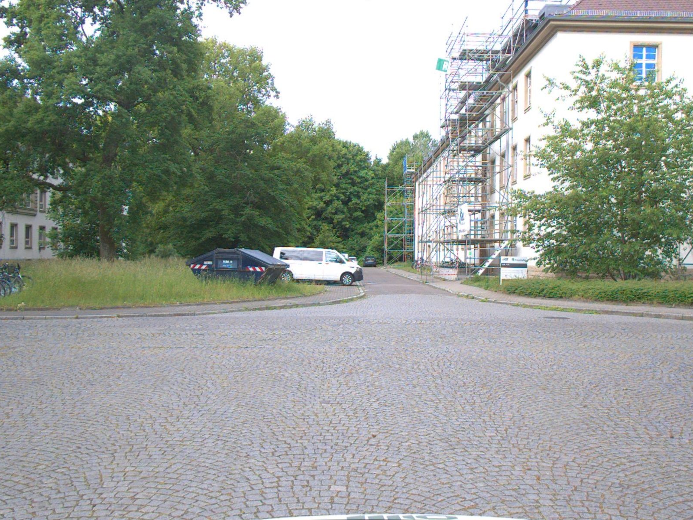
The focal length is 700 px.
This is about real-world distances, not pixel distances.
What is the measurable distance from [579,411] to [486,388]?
4.35 feet

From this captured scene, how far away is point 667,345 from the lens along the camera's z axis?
41.0 ft

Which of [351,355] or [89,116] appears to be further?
[89,116]

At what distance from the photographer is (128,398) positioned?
752 centimetres

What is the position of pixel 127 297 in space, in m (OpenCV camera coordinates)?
(-6.70, 1.08, 21.61)

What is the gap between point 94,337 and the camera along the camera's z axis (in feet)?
42.9

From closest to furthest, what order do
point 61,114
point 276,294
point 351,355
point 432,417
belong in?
1. point 432,417
2. point 351,355
3. point 276,294
4. point 61,114

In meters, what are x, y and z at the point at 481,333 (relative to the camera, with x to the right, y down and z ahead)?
(2.71, 1.40, 13.94)

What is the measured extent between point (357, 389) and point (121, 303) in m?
14.7

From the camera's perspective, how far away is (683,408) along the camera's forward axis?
23.5ft

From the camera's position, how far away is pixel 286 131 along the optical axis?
210 feet

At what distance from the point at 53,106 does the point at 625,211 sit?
28.5 meters

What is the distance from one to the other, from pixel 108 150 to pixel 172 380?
3345 cm

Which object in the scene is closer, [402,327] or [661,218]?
[402,327]

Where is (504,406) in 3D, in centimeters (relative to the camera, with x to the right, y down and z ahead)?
(164, 145, 722)

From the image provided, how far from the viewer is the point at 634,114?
27436 millimetres

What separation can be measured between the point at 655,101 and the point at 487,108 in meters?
21.2

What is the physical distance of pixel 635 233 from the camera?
27.2 m

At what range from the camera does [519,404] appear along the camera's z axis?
7199 mm

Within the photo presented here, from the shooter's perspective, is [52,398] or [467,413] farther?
[52,398]

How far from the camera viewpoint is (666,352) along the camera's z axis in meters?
11.4

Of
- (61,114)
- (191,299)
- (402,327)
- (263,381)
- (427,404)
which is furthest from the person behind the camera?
(61,114)

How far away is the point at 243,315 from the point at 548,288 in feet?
42.2
